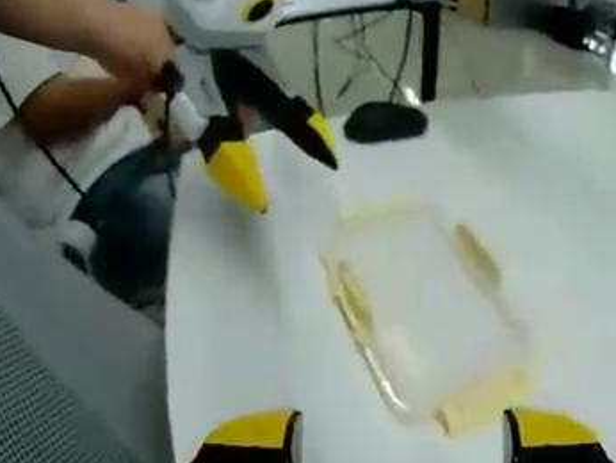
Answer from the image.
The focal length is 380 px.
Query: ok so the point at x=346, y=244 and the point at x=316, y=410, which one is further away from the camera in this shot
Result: the point at x=346, y=244
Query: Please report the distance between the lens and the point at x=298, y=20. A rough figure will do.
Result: about 19 inches
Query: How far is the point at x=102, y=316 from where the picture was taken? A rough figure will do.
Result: about 10 inches
